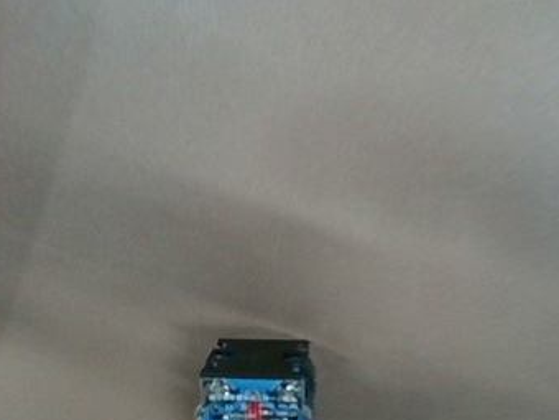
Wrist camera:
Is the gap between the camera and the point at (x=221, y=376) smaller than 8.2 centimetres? No.
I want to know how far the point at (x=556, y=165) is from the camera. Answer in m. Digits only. 0.196
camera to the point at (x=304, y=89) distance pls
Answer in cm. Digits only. 20.0
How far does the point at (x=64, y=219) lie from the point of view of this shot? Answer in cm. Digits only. 22.0
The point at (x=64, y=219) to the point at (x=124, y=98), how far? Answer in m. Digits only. 0.047
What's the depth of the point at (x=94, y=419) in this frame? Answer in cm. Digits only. 23.9
